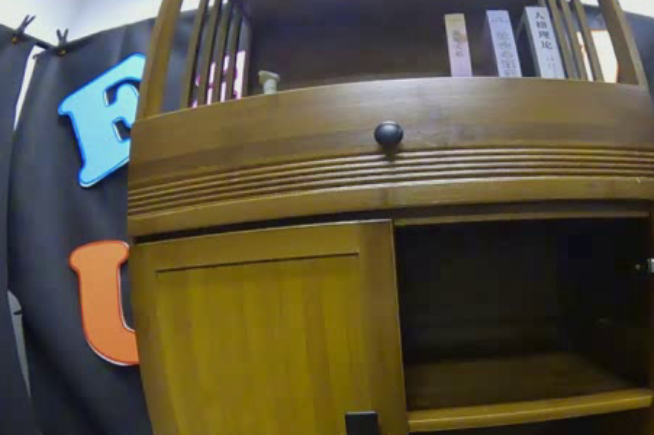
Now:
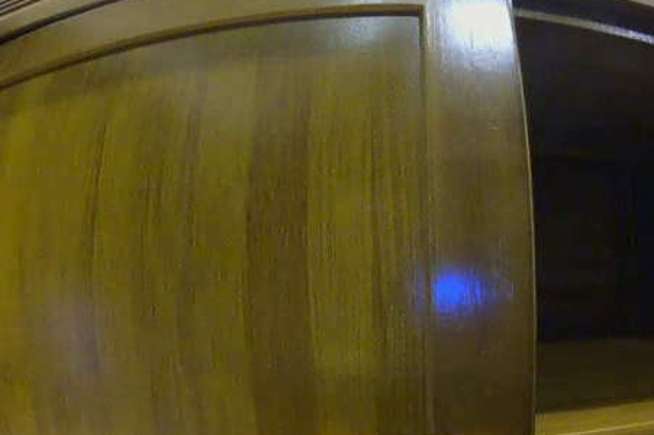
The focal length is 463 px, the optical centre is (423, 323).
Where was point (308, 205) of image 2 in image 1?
[333, 336]
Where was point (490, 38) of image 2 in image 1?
[395, 262]
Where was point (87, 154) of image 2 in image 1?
[241, 312]
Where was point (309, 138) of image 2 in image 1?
[331, 311]
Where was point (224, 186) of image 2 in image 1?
[302, 329]
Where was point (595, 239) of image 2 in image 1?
[545, 280]
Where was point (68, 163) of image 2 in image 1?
[233, 315]
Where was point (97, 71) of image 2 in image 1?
[234, 274]
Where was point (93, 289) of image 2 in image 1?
[254, 364]
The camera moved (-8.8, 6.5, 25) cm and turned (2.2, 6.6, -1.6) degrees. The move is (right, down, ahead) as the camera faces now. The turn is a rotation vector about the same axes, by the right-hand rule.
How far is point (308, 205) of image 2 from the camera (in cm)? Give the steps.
In image 1: (333, 336)
Lens distortion: too large to triangulate
Depth: about 13.5 cm
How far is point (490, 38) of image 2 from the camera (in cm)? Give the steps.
In image 1: (395, 262)
Lens distortion: too large to triangulate
Depth: about 12.8 cm
